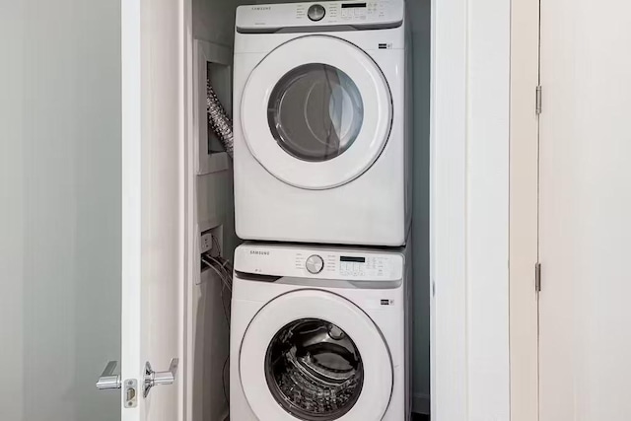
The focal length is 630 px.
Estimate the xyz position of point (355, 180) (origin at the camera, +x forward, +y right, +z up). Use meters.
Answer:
(1.99, 0.13, 0.09)

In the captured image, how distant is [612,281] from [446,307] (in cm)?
40

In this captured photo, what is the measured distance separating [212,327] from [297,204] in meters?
0.58

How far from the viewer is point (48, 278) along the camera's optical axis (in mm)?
1923

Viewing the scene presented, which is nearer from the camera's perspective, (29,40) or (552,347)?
(552,347)

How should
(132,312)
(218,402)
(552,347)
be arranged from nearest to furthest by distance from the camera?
1. (132,312)
2. (552,347)
3. (218,402)

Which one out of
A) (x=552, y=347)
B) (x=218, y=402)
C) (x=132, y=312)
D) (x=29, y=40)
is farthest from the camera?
(x=218, y=402)

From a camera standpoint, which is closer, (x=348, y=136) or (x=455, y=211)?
(x=455, y=211)

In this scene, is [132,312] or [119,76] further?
[119,76]

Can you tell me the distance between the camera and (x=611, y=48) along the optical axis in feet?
4.55

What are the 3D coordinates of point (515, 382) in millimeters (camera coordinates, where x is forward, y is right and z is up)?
(1593, 506, -435)

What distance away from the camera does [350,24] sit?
6.51 ft

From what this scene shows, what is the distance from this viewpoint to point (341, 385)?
2.12 m

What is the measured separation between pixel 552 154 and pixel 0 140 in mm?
1548

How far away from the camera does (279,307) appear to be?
200cm

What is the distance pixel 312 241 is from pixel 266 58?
61cm

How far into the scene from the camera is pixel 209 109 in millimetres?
2217

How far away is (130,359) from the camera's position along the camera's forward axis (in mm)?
1296

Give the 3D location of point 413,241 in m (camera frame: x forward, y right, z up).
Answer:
(2.61, 0.41, -0.13)

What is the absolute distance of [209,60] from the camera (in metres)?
2.17

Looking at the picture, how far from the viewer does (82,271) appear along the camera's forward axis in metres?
1.98

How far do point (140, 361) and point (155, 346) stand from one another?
0.20 metres

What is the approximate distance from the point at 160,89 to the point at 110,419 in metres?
1.13
